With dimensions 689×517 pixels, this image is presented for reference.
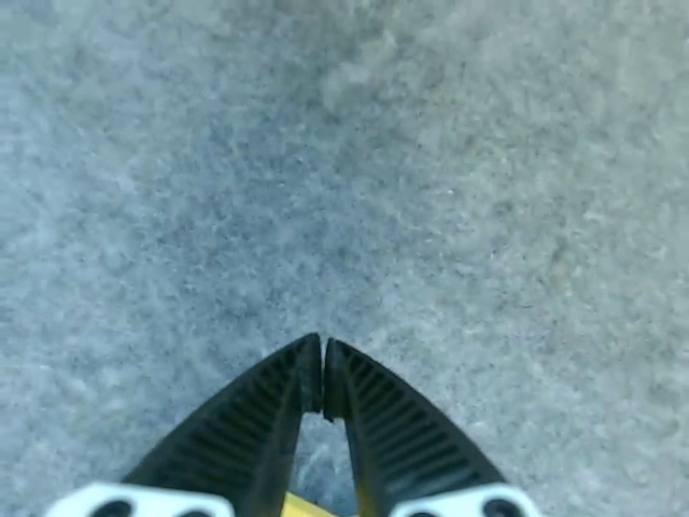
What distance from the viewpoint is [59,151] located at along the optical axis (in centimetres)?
16.5

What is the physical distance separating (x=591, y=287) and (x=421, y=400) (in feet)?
0.302

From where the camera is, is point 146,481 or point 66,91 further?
point 66,91

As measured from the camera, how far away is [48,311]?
0.159 metres

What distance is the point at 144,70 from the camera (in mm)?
169

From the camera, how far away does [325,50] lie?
17.1 cm

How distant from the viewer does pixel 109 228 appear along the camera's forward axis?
0.163 metres

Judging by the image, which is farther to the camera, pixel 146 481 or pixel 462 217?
pixel 462 217

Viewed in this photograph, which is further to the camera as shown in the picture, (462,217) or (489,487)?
(462,217)

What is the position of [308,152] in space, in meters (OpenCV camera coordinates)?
(-0.016, -0.037, 0.167)

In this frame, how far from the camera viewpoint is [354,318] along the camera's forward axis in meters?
0.161

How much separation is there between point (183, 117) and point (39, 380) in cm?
9.8

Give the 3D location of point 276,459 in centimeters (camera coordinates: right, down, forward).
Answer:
(-1.5, 3.8, 9.1)

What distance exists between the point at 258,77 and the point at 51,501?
6.07 inches

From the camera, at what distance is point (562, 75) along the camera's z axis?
172 mm

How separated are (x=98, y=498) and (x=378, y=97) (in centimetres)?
14.2

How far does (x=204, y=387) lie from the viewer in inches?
6.21

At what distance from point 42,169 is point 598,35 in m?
0.199

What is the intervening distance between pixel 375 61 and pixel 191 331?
112 millimetres

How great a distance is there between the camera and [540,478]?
15.6cm

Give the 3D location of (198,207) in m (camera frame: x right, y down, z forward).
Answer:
(-0.053, -0.017, 0.164)
